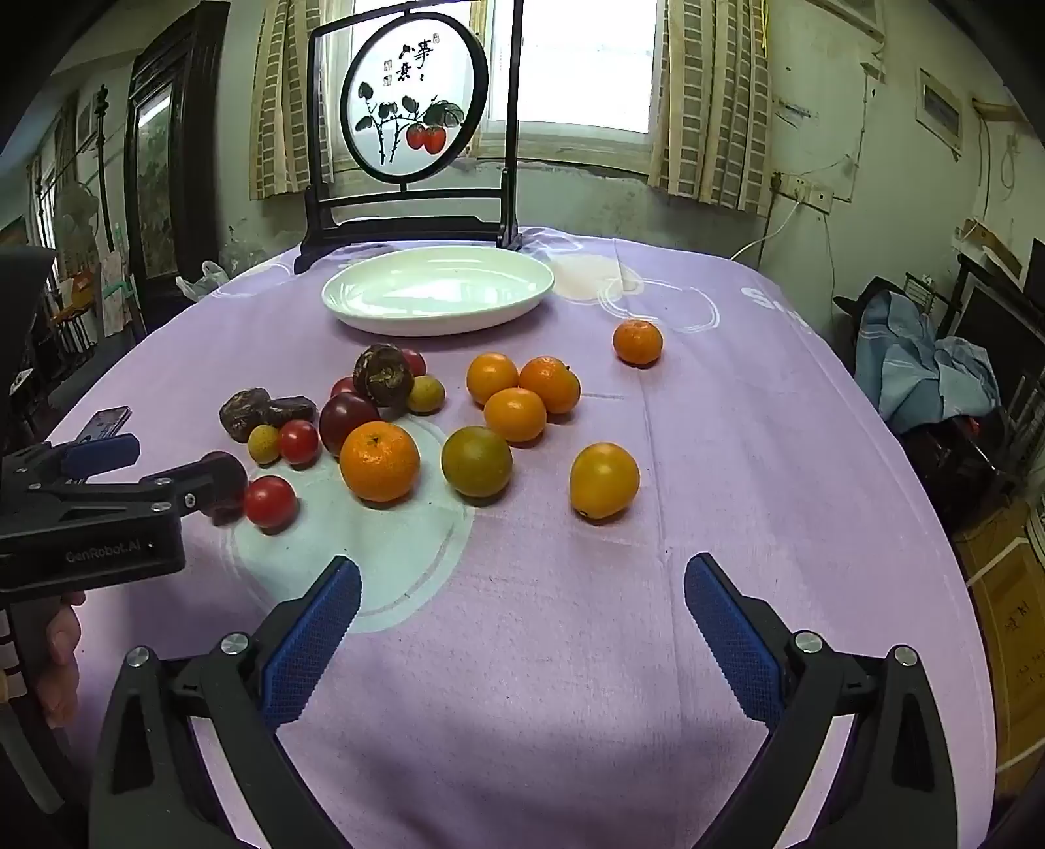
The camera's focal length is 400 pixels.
- Which sits closer to the camera, the orange at pixel (x=379, y=460) or the plate at pixel (x=437, y=292), in this frame?
= orange
- Can you estimate how wide the yellow-orange fruit at pixel (x=605, y=480) actually is? Measure in centimeters. Number only.
= 3.8
- What is the depth value of the yellow-orange fruit at pixel (x=605, y=480)? Measure in centimeters. Number only.
= 20.0
- What distance is there between the plate at pixel (x=437, y=292) and the orange at pixel (x=379, y=460)? Measure in centimeters. Number only.
= 30.4
